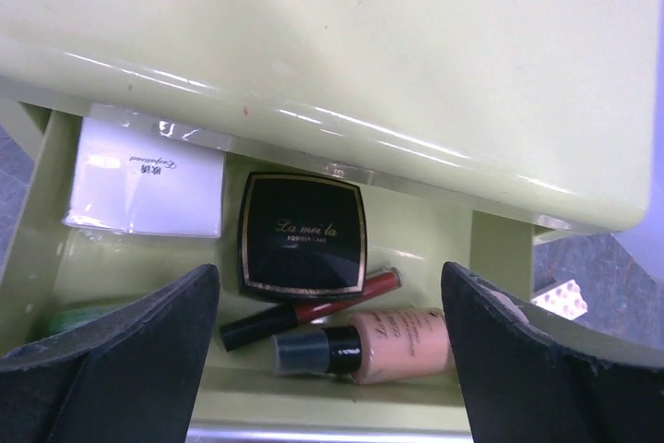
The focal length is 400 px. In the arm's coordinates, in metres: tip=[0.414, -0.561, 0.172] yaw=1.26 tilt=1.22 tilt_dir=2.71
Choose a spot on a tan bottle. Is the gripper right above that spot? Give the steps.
Tan bottle: at (391, 346)
Going straight down, the gripper lands at: (297, 292)
Gap right in the image ≈ 0.047 m
Gap up in the image ≈ -0.026 m
Image right, in the arm's axes = (cos(yaw), sin(yaw)) = (cos(1.26), sin(1.26)) = (0.306, 0.952)
Image up, in the arm's axes = (-sin(yaw), cos(yaw)) = (-0.952, 0.306)
Move = gap right × image right + gap up × image up = 0.047 × (0.306, 0.952) + (-0.026) × (-0.952, 0.306) = (0.039, 0.037) m
New position = tip + move = (0.414, -0.561) + (0.039, 0.037) = (0.453, -0.524) m
Distance to move = √(0.039² + 0.037²) = 0.054 m
Lined up (within 0.02 m)? 0.054 ≥ 0.02, so no
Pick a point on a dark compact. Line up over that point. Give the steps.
Dark compact: at (302, 226)
Going straight down, the gripper lands at: (297, 292)
Gap right in the image ≈ 0.001 m
Gap up in the image ≈ 0.033 m
Image right, in the arm's axes = (cos(yaw), sin(yaw)) = (cos(1.26), sin(1.26)) = (0.306, 0.952)
Image up, in the arm's axes = (-sin(yaw), cos(yaw)) = (-0.952, 0.306)
Move = gap right × image right + gap up × image up = 0.001 × (0.306, 0.952) + 0.033 × (-0.952, 0.306) = (-0.031, 0.011) m
New position = tip + move = (0.414, -0.561) + (-0.031, 0.011) = (0.383, -0.550) m
Distance to move = √((-0.031)² + 0.011²) = 0.033 m
Lined up before moving (within 0.02 m)? 0.033 ≥ 0.02, so no
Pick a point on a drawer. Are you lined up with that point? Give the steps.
Drawer: at (70, 267)
Going straight down, the gripper lands at: (297, 292)
Gap right in the image ≈ -0.105 m
Gap up in the image ≈ 0.010 m
Image right, in the arm's axes = (cos(yaw), sin(yaw)) = (cos(1.26), sin(1.26)) = (0.306, 0.952)
Image up, in the arm's axes = (-sin(yaw), cos(yaw)) = (-0.952, 0.306)
Move = gap right × image right + gap up × image up = -0.105 × (0.306, 0.952) + 0.010 × (-0.952, 0.306) = (-0.042, -0.097) m
New position = tip + move = (0.414, -0.561) + (-0.042, -0.097) = (0.372, -0.658) m
Distance to move = √((-0.042)² + (-0.097)²) = 0.106 m
Lined up (within 0.02 m)? 0.106 ≥ 0.02, so no
